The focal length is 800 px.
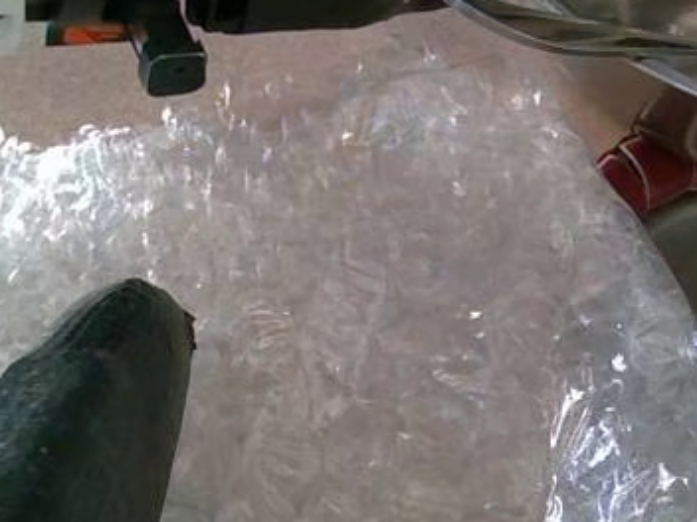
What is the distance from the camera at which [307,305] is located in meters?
0.127

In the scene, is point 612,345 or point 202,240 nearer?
point 612,345

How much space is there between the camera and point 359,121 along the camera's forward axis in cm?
15.4

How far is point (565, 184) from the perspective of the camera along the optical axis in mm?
139

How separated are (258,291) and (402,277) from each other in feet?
0.076

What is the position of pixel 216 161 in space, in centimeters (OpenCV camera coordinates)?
(-2.4, -1.8, 15.0)

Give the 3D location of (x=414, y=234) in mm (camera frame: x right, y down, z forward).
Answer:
(11, -5, 135)

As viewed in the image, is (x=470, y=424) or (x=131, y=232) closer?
(x=470, y=424)

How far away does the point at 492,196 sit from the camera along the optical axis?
5.48 inches

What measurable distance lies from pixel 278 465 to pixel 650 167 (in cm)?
14.2

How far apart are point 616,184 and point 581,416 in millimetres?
109

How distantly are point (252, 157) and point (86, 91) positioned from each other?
0.223 feet

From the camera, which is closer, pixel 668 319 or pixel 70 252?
pixel 668 319

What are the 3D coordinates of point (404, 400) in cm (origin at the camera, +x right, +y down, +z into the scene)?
(0.8, 2.0, 11.4)

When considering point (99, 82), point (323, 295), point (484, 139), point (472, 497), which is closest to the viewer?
point (472, 497)

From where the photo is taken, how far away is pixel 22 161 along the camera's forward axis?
153 millimetres

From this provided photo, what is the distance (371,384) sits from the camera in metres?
0.116

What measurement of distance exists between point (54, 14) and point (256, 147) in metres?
0.043

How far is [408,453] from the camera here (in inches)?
4.25

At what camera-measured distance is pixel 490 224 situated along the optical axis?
0.135m

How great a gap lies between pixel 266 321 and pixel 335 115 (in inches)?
1.94

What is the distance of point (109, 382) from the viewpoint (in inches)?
2.99

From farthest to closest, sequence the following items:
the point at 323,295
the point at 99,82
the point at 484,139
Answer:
the point at 99,82 → the point at 484,139 → the point at 323,295
